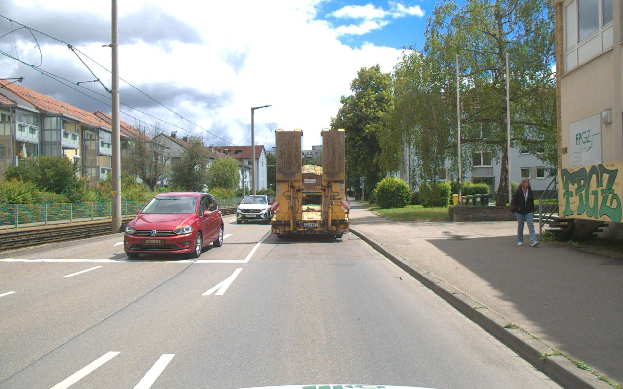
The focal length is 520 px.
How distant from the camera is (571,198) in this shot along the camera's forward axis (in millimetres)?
12724

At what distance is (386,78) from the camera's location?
104 feet

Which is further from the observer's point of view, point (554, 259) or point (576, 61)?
point (576, 61)

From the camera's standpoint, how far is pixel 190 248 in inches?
505

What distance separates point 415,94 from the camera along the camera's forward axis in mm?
28604

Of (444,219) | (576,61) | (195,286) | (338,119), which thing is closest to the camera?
(195,286)

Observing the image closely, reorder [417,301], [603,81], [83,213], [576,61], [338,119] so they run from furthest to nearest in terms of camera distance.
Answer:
[338,119]
[83,213]
[576,61]
[603,81]
[417,301]

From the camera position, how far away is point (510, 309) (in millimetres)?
6675

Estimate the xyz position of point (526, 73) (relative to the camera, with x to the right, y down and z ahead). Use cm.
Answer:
(1227, -656, 3059)

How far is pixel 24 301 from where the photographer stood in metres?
7.88

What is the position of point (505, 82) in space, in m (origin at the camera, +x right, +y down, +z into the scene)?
(10.66, -5.89, 29.67)

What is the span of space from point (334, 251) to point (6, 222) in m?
21.2

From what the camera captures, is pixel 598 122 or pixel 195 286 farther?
pixel 598 122

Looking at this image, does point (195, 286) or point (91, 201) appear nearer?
point (195, 286)

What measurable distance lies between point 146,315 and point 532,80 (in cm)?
2628

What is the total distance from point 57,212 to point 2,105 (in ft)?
46.8

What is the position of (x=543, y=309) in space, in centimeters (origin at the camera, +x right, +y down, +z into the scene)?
(287, 142, 661)

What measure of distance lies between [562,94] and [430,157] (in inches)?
488

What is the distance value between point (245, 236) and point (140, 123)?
37.6 m

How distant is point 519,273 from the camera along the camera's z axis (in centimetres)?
941

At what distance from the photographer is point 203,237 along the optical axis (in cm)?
1343

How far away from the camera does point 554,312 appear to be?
6.48m

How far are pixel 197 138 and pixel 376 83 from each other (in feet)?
76.0
